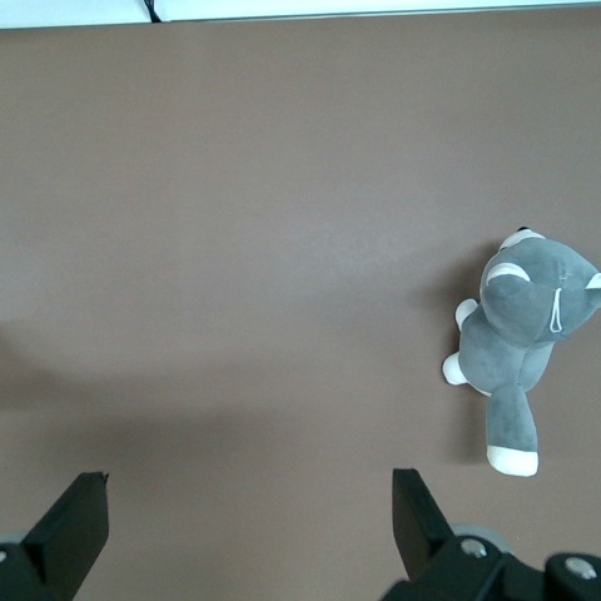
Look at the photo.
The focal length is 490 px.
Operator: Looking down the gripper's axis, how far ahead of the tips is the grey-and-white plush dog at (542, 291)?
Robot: The grey-and-white plush dog at (542, 291) lies ahead of the gripper tips, along the gripper axis, by 32.3 cm.
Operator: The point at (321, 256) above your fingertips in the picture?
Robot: Yes.
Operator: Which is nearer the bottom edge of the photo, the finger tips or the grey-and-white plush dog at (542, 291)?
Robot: The finger tips are nearer the bottom of the photo than the grey-and-white plush dog at (542, 291).
